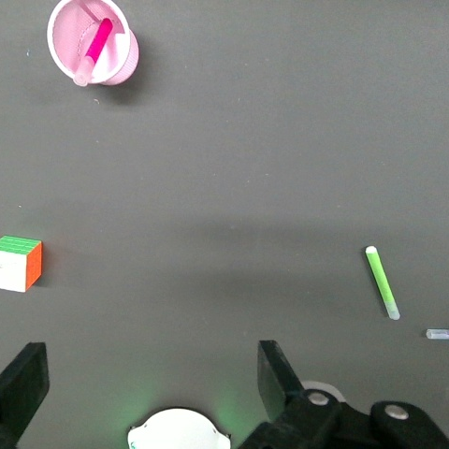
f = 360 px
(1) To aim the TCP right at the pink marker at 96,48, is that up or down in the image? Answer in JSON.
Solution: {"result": "up"}
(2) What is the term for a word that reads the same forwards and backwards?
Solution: A palindrome
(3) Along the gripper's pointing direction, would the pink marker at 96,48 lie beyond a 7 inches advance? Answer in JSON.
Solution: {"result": true}
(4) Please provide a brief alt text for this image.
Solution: Robot gripper above a tabletop with assorted small objects
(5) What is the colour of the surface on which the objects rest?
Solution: Grey
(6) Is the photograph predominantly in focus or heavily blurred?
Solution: Predominantly in focus
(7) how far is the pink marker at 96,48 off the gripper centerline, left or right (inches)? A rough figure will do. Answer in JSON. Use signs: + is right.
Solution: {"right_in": -3}
